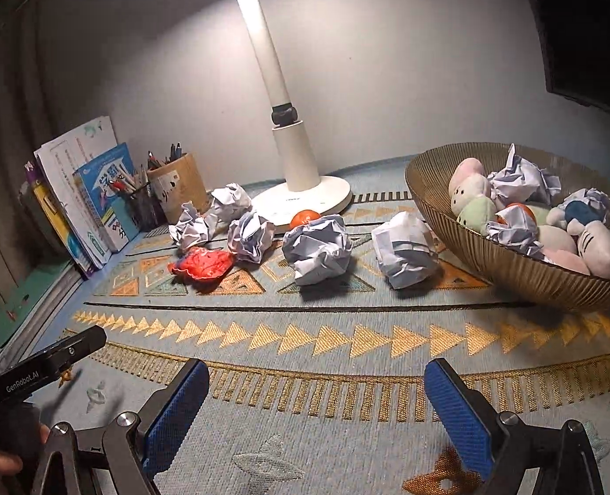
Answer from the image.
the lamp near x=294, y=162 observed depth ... 0.373 metres
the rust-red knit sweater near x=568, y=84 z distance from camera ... Not in view
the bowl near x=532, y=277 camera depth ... 0.107 metres
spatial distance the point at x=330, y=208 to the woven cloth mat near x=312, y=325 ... 0.164 metres
